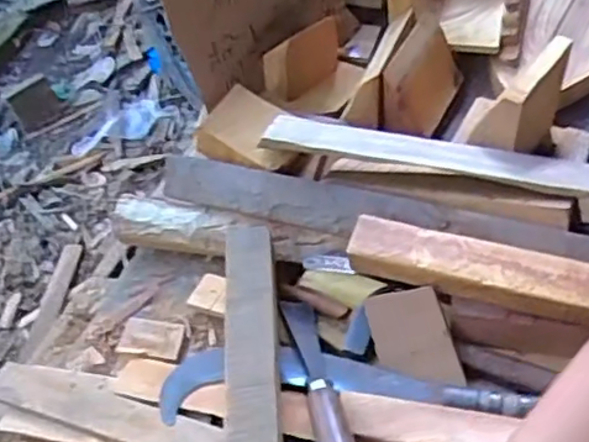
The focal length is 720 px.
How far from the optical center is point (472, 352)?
2.305 ft

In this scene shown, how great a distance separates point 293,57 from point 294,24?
0.274 feet

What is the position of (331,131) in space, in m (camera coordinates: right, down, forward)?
(0.042, -0.102, 0.818)

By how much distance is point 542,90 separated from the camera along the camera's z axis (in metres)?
0.807

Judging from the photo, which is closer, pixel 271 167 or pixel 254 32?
pixel 271 167

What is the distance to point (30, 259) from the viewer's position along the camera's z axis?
1.608 metres

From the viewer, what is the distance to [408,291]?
28.29 inches

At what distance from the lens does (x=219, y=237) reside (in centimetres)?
83.5

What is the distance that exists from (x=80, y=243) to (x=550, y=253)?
118.6cm

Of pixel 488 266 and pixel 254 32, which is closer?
pixel 488 266

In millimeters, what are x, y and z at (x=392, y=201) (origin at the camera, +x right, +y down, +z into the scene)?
(104, -20, 769)

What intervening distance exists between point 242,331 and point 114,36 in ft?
5.294

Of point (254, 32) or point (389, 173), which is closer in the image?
point (389, 173)

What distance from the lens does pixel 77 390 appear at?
29.23 inches

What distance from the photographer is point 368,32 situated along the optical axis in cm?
111.5

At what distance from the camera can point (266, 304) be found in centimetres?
73.1

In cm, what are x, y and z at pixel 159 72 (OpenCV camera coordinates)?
(-36.1, -40.1, 195.3)

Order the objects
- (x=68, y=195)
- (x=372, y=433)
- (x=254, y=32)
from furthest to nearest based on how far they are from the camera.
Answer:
(x=68, y=195), (x=254, y=32), (x=372, y=433)

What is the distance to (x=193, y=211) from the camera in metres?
0.844

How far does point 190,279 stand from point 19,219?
3.179 feet

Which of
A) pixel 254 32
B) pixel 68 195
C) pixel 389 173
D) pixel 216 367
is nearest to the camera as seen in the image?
pixel 216 367

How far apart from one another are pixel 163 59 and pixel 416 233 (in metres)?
1.422

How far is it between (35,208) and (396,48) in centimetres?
107.4
